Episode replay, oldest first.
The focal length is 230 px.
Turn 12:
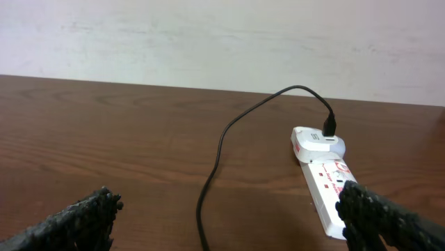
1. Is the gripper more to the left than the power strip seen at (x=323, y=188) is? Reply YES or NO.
YES
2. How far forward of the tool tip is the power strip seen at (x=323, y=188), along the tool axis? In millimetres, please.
159 millimetres
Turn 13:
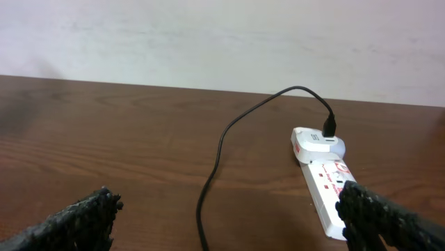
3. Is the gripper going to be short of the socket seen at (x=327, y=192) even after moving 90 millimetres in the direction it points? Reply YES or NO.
YES
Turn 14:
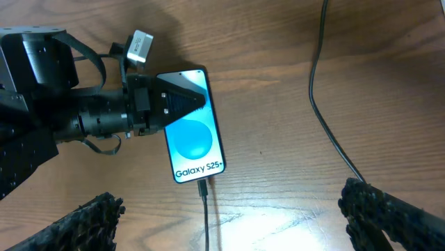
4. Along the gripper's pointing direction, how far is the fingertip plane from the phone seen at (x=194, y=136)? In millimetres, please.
225 millimetres
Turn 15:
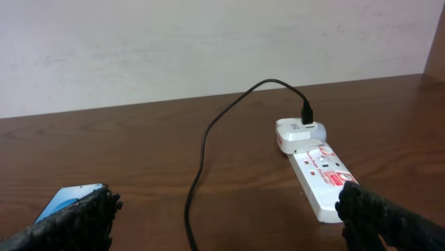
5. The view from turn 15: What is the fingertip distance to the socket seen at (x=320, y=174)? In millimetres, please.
241 millimetres
